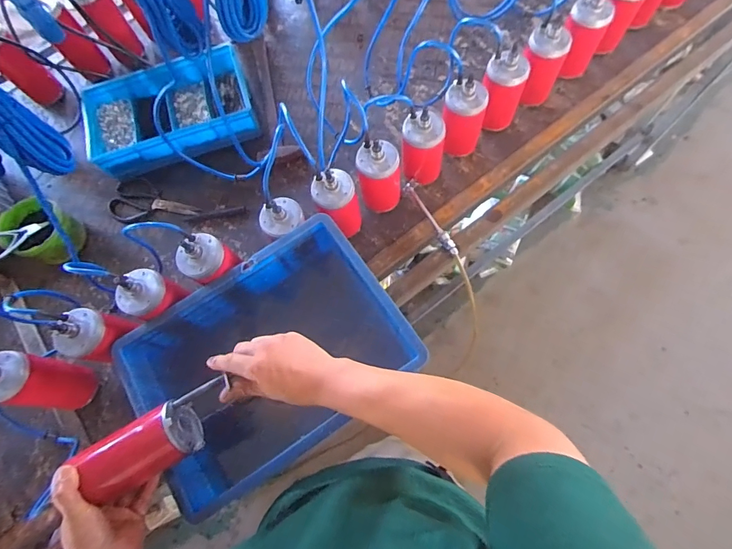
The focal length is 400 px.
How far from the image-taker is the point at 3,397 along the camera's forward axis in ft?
1.83

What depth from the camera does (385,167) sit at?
2.253ft

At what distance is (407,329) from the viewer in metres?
0.59

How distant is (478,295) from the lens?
58.77 inches

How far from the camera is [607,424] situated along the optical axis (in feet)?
4.38

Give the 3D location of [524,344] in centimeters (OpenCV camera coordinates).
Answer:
(56.7, 25.1, 142.9)

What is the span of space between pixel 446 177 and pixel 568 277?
0.89m

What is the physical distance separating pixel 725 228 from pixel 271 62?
1.74 m

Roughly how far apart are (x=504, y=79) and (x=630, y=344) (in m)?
1.12

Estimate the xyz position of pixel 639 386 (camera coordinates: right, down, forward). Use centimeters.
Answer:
(92.8, 37.9, 135.4)

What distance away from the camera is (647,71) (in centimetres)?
86.5

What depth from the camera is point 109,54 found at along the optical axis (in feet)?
3.11

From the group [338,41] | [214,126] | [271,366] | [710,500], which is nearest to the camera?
[271,366]

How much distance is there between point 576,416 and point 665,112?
1095 millimetres

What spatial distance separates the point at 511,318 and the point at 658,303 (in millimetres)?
511

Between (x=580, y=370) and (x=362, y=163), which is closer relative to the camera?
(x=362, y=163)

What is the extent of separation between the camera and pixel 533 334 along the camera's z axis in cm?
143.2

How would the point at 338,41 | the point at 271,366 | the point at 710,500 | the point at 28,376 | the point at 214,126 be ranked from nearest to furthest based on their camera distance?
1. the point at 271,366
2. the point at 28,376
3. the point at 214,126
4. the point at 338,41
5. the point at 710,500

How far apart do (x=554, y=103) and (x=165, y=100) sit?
32.64 inches

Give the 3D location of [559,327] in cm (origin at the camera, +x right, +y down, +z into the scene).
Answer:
(68.9, 18.8, 142.4)

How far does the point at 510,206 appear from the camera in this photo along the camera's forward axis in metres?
0.79

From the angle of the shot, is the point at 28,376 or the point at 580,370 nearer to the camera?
the point at 28,376

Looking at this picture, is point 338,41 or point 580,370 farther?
point 580,370
